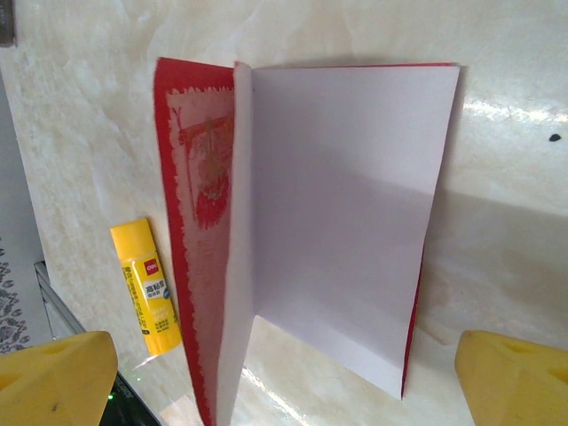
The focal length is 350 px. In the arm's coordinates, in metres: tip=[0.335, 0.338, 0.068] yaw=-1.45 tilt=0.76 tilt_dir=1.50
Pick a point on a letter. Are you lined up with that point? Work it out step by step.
Letter: at (346, 213)
Going straight down, the gripper lands at: (385, 276)
Offset right in the picture ≈ -0.019 m
Offset up in the picture ≈ 0.021 m
Picture right, in the arm's axes = (cos(yaw), sin(yaw)) = (cos(-1.45), sin(-1.45)) = (0.121, -0.993)
Picture up, in the arm's axes = (-sin(yaw), cos(yaw)) = (0.993, 0.121)
Move = offset right × picture right + offset up × picture up = -0.019 × (0.121, -0.993) + 0.021 × (0.993, 0.121) = (0.019, 0.021) m
New position = tip + move = (0.335, 0.338) + (0.019, 0.021) = (0.354, 0.359) m
Distance to move = √(0.019² + 0.021²) = 0.028 m
Lined up (within 0.02 m)? 0.028 ≥ 0.02, so no
